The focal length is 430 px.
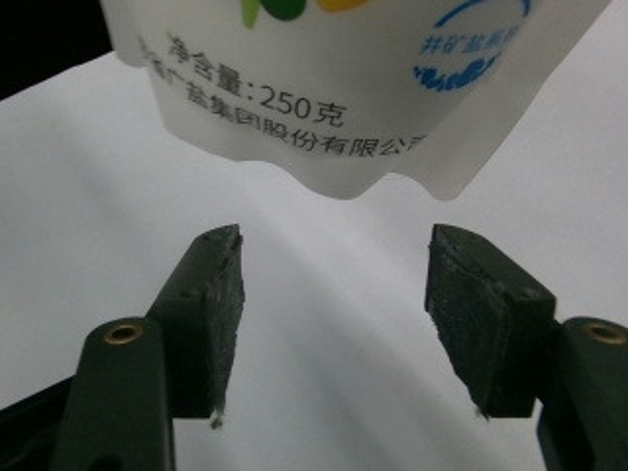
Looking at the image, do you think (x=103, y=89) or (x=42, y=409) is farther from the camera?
(x=103, y=89)

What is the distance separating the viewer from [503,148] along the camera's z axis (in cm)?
21.0

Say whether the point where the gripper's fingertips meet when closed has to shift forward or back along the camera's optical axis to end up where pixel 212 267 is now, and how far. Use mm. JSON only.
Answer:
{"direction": "back", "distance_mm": 33}

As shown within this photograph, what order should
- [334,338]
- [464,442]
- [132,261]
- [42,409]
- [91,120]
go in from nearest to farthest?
[42,409] → [464,442] → [334,338] → [132,261] → [91,120]

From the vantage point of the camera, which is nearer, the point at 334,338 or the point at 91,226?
the point at 334,338

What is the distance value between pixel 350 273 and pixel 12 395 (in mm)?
140

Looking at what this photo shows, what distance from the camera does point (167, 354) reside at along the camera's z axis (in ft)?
0.230

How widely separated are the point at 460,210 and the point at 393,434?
3.90 inches

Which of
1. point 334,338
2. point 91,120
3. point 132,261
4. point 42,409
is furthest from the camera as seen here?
point 91,120

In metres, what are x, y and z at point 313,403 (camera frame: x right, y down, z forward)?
(0.000, 0.058, 0.147)

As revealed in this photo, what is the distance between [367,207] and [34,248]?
16.4 centimetres

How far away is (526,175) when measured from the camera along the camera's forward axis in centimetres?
19.7

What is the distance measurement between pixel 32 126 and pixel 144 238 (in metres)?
0.142

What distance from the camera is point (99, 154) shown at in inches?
9.59

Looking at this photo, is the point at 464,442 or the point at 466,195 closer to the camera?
the point at 464,442

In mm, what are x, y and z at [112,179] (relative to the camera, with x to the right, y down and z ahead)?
(-110, -30, 229)

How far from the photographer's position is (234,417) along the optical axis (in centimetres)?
14.7

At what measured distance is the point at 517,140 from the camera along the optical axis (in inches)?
8.34

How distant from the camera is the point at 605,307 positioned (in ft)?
0.511

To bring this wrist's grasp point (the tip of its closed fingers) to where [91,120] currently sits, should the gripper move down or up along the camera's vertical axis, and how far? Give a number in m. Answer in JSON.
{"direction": "up", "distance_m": 0.079}

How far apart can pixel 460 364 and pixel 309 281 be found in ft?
0.311

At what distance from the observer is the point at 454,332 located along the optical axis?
0.294 feet

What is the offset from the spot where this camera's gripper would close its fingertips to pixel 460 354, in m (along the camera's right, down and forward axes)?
(0.024, 0.018, -0.025)

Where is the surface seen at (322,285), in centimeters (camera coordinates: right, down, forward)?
(0.4, 2.0, 17.5)

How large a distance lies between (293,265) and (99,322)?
0.278 ft

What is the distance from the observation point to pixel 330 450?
0.138 m

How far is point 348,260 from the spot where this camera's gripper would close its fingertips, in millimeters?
69
